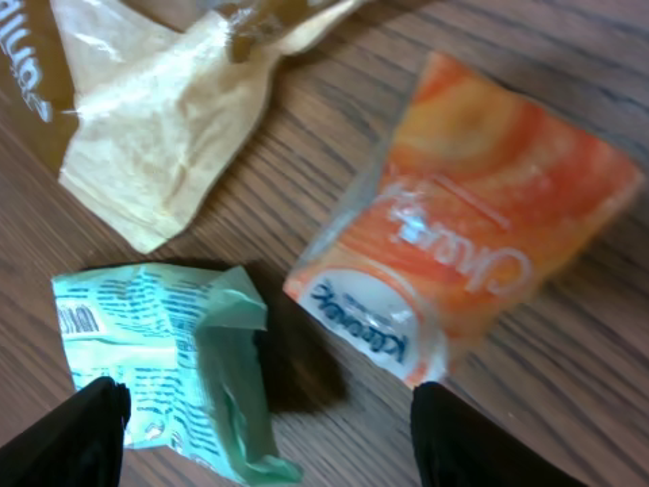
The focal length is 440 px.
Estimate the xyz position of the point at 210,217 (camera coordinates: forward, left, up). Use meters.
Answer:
(0.165, 0.044, 0.010)

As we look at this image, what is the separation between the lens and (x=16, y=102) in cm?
12.8

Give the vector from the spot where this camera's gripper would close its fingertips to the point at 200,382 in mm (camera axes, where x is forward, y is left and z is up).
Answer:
(32, 26, -6)

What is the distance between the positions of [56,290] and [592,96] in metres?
0.20

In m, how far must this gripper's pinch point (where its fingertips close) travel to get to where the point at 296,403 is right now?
0.07

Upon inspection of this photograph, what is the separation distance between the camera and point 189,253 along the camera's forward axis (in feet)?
0.56

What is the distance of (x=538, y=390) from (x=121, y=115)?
0.461 ft

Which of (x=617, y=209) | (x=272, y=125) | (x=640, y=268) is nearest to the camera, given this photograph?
(x=617, y=209)

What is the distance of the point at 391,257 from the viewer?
0.354 ft

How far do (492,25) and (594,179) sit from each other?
0.172 feet

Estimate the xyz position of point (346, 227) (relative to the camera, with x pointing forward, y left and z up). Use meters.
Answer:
(0.114, -0.005, 0.004)

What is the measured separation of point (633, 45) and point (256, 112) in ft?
0.32

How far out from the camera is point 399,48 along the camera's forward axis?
13.0cm

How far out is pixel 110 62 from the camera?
0.379ft

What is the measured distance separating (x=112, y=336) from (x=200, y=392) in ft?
0.21

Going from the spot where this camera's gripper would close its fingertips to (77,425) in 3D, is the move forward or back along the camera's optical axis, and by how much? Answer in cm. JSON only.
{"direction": "back", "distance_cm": 2.5}

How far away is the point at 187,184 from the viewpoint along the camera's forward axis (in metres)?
0.14

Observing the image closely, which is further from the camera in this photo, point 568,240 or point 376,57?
point 376,57

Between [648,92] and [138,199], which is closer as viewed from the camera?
[648,92]

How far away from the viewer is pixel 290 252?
6.08 inches

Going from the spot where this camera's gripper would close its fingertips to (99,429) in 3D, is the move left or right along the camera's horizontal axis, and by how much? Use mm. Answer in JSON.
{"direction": "left", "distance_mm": 32}

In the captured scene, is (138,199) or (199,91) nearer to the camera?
(199,91)

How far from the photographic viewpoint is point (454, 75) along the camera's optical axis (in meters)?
0.10

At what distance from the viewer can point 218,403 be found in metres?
0.13

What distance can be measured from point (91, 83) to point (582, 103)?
12.9 cm

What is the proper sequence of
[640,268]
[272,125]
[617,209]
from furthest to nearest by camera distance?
[272,125] → [640,268] → [617,209]

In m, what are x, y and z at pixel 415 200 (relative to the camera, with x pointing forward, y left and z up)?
(0.104, -0.021, 0.010)
